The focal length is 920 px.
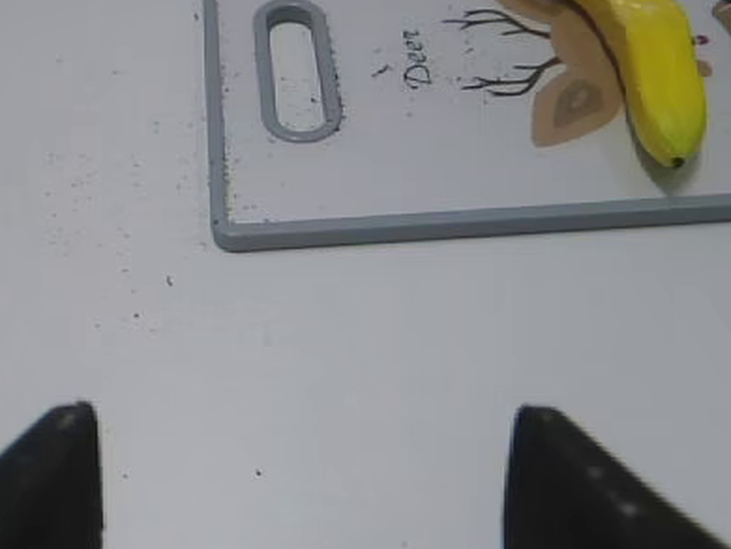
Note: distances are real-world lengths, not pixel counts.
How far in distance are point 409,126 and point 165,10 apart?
0.538ft

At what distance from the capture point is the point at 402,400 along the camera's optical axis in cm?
37.0

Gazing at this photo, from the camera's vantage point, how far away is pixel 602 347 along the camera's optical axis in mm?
389

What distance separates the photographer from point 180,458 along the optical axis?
351 mm

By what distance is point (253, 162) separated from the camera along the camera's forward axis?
1.429 feet

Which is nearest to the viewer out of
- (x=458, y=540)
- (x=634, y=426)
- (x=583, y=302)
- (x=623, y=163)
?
(x=458, y=540)

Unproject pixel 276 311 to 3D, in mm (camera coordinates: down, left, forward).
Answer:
(16, 38, 392)

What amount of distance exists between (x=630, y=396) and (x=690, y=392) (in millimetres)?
24

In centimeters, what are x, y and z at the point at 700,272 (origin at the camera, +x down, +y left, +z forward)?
(-0.1, -14.3, 41.4)

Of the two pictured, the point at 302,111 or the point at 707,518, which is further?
the point at 302,111

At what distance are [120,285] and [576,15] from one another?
28.5cm

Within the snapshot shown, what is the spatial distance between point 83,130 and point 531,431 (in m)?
0.385

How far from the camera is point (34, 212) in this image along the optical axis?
16.46 inches

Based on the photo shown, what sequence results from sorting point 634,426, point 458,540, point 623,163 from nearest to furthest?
point 458,540 < point 634,426 < point 623,163

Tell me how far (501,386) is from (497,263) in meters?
0.062

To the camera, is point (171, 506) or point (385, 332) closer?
point (171, 506)

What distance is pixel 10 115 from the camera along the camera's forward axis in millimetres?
455

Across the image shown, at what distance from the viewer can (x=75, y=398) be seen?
1.190 feet

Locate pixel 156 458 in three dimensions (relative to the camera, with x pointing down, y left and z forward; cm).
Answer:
(7.0, 8.0, 35.0)

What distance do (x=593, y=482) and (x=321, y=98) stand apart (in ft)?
1.262

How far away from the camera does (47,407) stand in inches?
14.17

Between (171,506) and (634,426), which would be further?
(634,426)

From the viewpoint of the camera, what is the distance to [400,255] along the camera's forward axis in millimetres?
412
